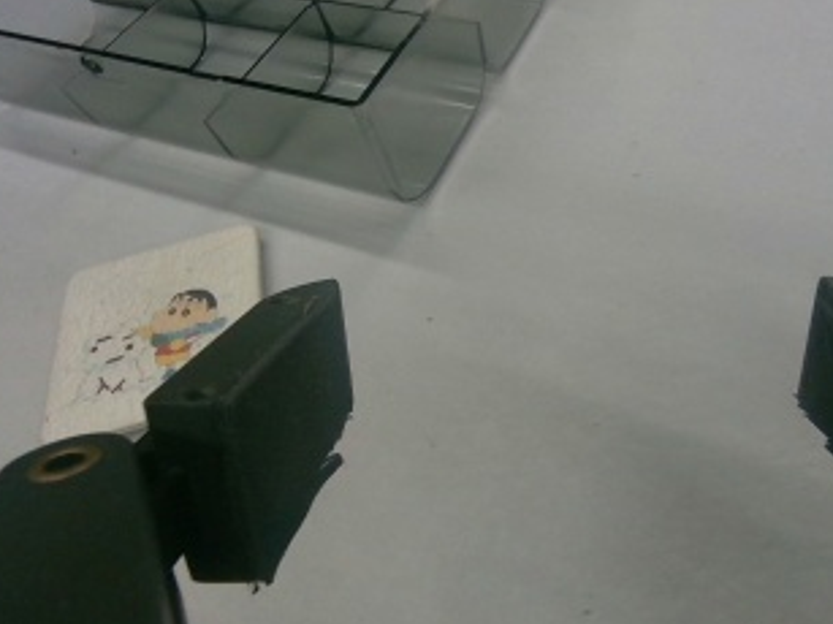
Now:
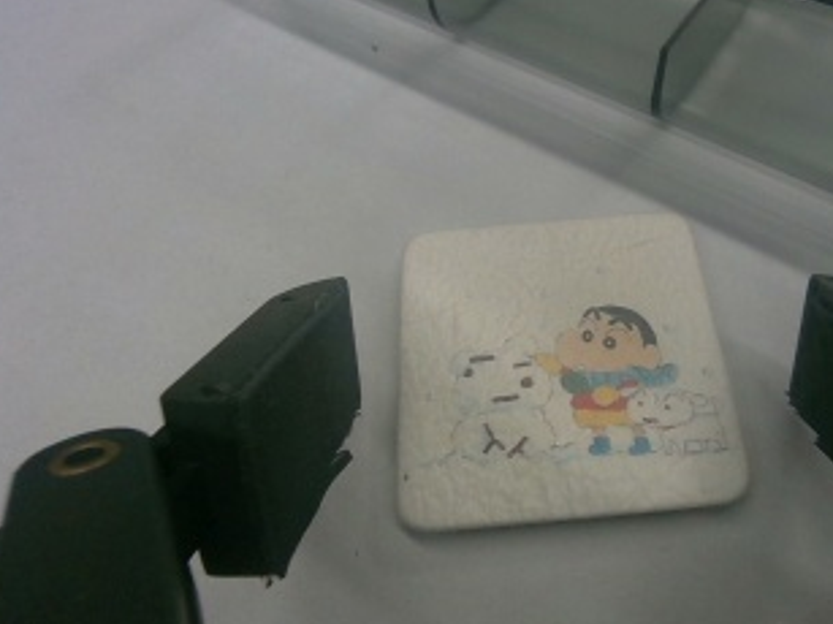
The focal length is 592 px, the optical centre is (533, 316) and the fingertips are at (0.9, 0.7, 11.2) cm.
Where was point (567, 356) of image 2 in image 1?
[157, 326]
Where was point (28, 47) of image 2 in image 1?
out of view
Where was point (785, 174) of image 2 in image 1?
[337, 183]
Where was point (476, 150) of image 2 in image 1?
[135, 209]
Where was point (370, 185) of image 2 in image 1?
[59, 247]
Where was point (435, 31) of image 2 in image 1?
[117, 132]
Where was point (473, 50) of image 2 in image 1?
[145, 140]
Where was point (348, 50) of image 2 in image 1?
[55, 156]
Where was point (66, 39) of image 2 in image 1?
out of view
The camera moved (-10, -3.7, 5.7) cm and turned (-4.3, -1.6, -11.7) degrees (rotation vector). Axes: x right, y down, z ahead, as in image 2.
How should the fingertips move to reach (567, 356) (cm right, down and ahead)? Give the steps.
In image 1: (157, 326)
Lens distortion: small
Corrected for the turn = (157, 326) rotated by (4.3, 1.6, 11.7) degrees = (188, 208)
Disparity in x = 188 − 567 = -379 px
Pixels from centre = 188 − 533 = -345 px
Depth = (focal length × move right − pixels from centre × move ahead) / disparity = (592 × (-10) − (-345) × 5.7) / (-379) = (-5920 − (-1966.5)) / (-379) = -3953.5 / (-379) = 10.4 cm
Right of the camera = (x − centre x) × depth / focal length = (567 − 533) × 10.4 / 592 = 0.6 cm
Down from the camera = (y − centre y) × depth / focal length = (356 − 316) × 10.4 / 592 = 0.7 cm
From the fingertips = (right, down, depth) − fingertips = (0.6, 0.7, 10.4) − (0.9, 0.7, 11.2) = (-0.3, 0.0, -0.8) cm
Between the fingers? yes
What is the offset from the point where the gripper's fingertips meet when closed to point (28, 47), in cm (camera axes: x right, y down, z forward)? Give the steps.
In image 1: out of view, so can't triangulate
Estimated depth ≈ 15.6 cm
Right of the camera = (x − centre x) × depth / focal length = (28 − 533) × 15.6 / 592 = -13.3 cm
Down from the camera = (y − centre y) × depth / focal length = (47 − 316) × 15.6 / 592 = -7.1 cm
From the fingertips = (right, down, depth) − fingertips = (-13.3, -7.1, 15.6) − (0.9, 0.7, 11.2) = (-14.2, -7.8, 4.4) cm
Between the fingers? no
